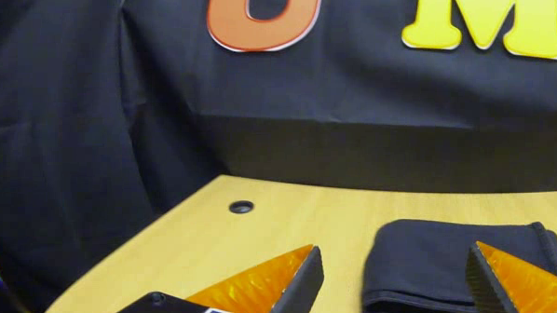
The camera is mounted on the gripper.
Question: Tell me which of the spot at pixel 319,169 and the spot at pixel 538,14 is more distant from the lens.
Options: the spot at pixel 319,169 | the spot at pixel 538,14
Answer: the spot at pixel 319,169

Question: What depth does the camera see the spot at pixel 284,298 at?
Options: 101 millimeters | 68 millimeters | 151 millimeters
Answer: 101 millimeters

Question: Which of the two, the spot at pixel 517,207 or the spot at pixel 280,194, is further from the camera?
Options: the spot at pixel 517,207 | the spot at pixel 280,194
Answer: the spot at pixel 280,194

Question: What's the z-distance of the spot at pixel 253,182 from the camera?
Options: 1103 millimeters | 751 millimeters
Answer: 751 millimeters

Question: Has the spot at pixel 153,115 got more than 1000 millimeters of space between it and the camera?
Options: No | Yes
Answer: No

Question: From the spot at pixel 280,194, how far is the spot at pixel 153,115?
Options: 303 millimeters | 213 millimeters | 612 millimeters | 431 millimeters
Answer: 431 millimeters

